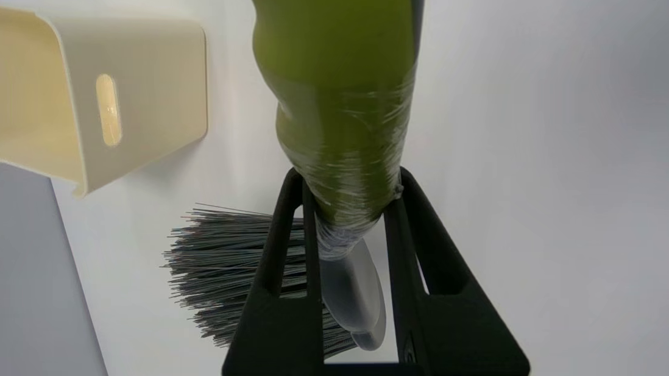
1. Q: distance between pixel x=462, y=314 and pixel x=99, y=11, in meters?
0.367m
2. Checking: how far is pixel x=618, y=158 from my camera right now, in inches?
9.1in
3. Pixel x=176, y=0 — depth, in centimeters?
29.0cm
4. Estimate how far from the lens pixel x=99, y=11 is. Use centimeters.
31.7cm
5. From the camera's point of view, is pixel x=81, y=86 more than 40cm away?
no
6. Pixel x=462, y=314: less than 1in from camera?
no
